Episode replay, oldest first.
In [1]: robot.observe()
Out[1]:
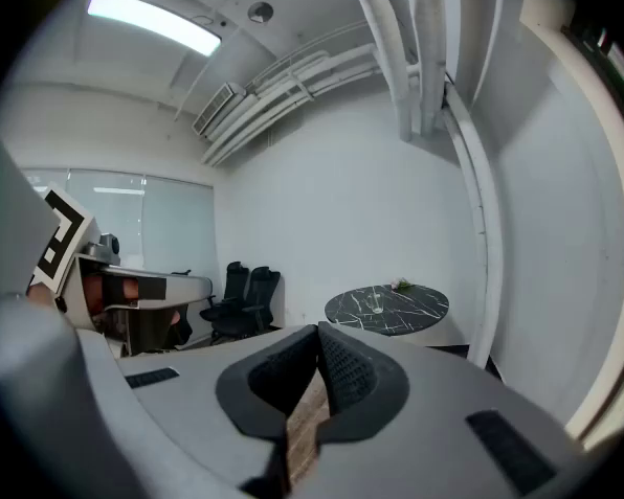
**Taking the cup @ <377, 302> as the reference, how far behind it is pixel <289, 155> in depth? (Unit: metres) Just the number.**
0.88

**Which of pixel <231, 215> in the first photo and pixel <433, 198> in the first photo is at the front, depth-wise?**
pixel <433, 198> in the first photo

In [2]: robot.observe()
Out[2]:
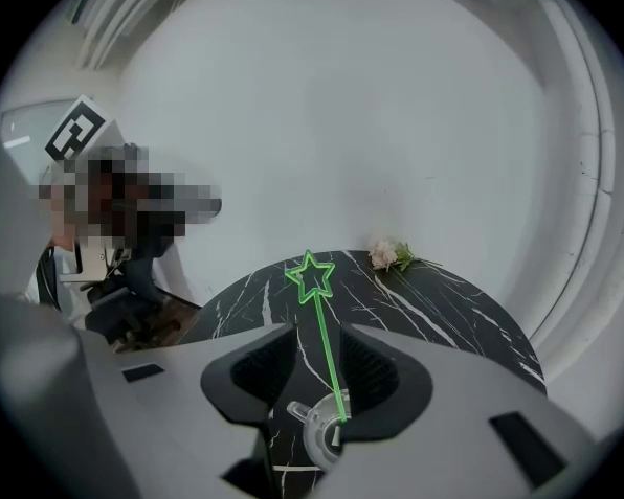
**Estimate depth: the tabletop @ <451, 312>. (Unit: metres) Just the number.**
0.30

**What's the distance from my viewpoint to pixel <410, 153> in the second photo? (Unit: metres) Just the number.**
0.44

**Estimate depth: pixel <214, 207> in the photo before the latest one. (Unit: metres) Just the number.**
2.52

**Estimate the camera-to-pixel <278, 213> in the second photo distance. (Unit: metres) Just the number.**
0.66

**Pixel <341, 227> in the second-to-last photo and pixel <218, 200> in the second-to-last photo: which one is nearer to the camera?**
pixel <341, 227> in the second-to-last photo

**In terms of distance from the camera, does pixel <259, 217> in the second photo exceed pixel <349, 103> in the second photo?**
yes

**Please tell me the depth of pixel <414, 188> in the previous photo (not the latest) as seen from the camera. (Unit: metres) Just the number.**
1.21

